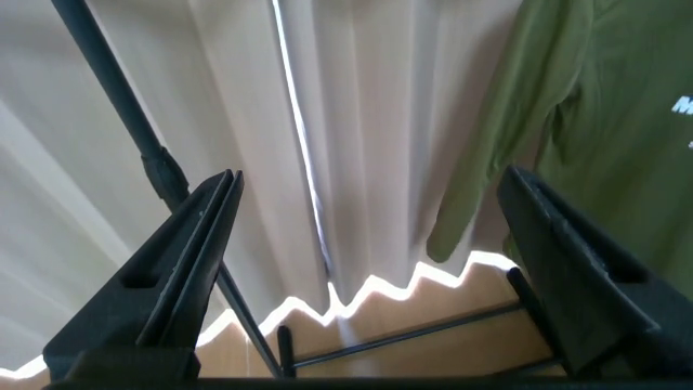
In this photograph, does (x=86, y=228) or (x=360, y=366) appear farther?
(x=360, y=366)

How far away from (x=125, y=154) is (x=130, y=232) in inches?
7.51

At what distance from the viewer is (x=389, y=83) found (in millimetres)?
604

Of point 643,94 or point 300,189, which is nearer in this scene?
point 643,94

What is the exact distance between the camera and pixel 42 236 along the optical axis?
693 mm

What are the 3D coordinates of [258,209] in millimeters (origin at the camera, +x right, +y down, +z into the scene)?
(-187, 33, 804)

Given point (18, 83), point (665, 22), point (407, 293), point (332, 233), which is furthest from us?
point (407, 293)

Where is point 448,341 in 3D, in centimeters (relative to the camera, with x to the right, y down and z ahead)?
(31.0, 42.3, 101.7)

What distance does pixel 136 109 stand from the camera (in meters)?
0.298

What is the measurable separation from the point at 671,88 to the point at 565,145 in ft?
0.456

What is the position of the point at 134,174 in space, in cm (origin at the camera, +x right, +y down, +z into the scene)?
(-36.6, -3.5, 62.9)

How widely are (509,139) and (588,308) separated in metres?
0.525

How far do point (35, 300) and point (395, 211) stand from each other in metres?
0.856

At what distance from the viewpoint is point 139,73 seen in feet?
1.589

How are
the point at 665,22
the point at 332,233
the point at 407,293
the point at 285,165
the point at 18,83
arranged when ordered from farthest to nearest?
the point at 407,293 → the point at 332,233 → the point at 285,165 → the point at 18,83 → the point at 665,22

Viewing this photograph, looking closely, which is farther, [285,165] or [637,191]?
[285,165]

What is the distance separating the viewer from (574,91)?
46.6cm

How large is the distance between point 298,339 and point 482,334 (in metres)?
0.539

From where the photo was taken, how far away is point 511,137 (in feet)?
1.863

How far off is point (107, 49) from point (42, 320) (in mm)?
927

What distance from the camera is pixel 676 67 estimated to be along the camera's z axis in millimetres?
383

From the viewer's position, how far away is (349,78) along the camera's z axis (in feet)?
1.991

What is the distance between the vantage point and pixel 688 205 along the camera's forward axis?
0.446 metres
